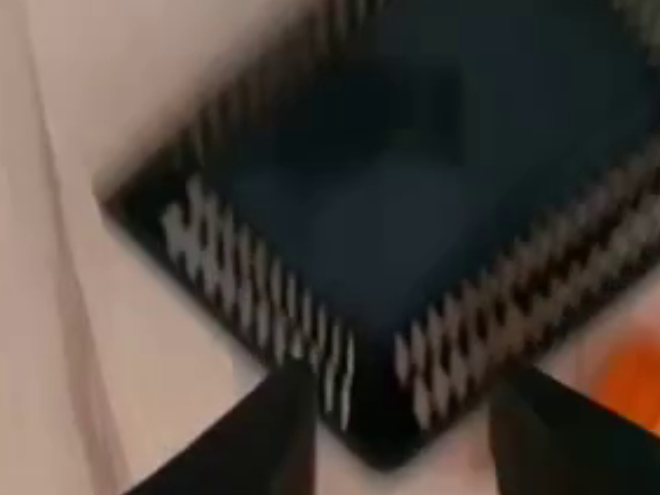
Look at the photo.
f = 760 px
Query: From this vantage point, how far off is the loose black basket @ 463,181? Report lengths in inches. Just the number.
Result: 9.5
Query: From this vantage point, how far off is pixel 104,435? Report lengths in inches. Just the number.
Result: 10.4
Query: From this vantage point, how far off is pixel 111,3? Report lengths in inches. Just the number.
Result: 8.8
Query: From this vantage point, how far off is pixel 78,34? Report lengths in inches. Just the number.
Result: 8.9
Query: From this vantage point, how far off is pixel 64,26? Report lengths in inches. Just the number.
Result: 8.8
Query: From this vantage point, how far off is pixel 381,348? Report lengths in inches. Just the number.
Result: 9.9
Query: If I'm looking through this camera, how far away is pixel 632,331? Report lengths in inches. Just the number.
Result: 10.4
